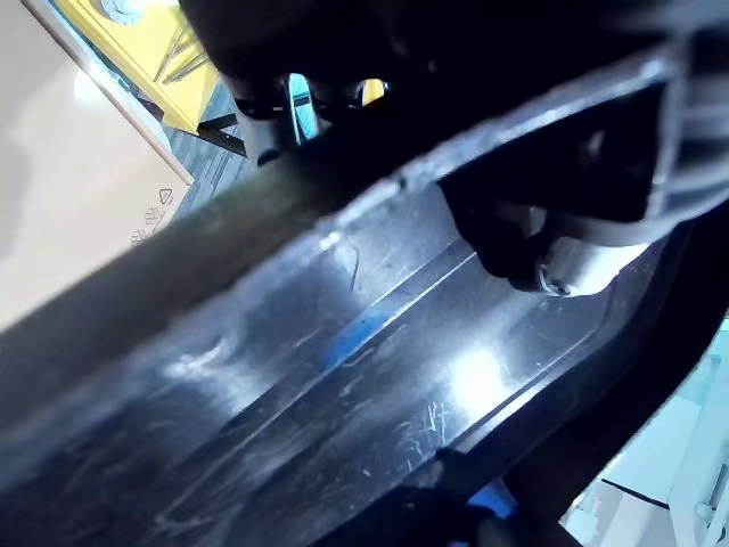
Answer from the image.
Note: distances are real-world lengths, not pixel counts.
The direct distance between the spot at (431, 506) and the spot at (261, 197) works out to 14.3 cm.
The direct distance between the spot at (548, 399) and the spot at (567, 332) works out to 3.2 cm.
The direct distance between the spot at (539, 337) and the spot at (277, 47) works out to 12.0 cm.
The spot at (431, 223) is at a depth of 8.8 cm.
